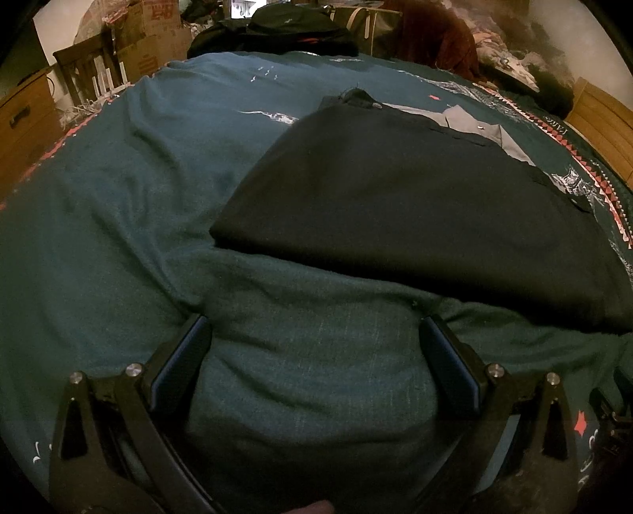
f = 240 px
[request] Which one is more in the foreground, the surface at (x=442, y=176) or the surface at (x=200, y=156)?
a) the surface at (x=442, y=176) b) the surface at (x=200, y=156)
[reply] a) the surface at (x=442, y=176)
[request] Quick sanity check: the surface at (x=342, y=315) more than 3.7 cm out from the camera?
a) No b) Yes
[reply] b) Yes
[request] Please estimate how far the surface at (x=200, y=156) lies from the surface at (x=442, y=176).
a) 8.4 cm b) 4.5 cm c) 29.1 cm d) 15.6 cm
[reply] d) 15.6 cm
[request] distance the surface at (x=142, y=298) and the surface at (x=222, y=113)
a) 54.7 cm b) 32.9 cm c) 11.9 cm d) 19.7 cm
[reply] d) 19.7 cm
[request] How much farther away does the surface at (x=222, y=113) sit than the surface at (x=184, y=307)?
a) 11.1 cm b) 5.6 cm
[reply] a) 11.1 cm
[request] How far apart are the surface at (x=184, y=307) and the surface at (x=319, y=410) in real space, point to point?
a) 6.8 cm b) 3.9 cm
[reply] a) 6.8 cm
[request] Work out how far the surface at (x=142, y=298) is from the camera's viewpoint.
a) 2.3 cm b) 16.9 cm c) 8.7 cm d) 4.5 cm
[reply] c) 8.7 cm
